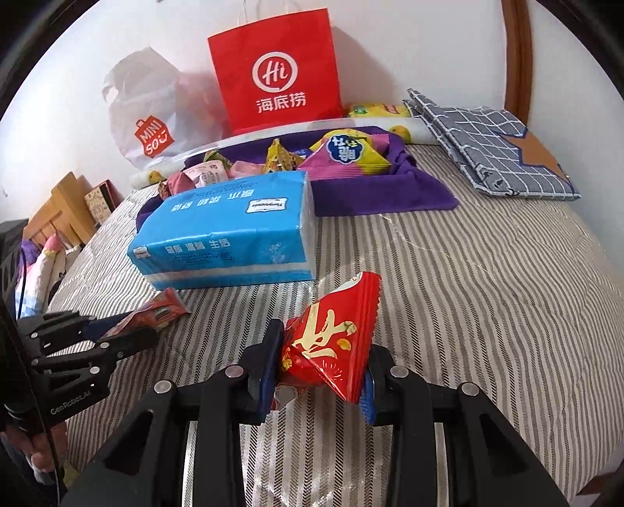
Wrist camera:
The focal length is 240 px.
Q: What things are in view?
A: In view are a red paper bag, a white plastic bag, a blue tissue pack, a purple tray of snacks, a folded checkered cloth, red snack packets and black grippers on a striped cover.
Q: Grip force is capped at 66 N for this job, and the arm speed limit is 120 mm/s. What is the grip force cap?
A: The grip force cap is 66 N.
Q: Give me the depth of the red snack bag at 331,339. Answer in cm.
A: 8.2 centimetres
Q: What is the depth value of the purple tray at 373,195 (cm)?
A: 22.0 centimetres
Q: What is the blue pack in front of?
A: The blue pack is in front of the purple tray holding snacks.
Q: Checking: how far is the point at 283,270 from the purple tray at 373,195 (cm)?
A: 11.7 centimetres
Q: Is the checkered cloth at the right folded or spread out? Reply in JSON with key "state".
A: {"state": "folded"}
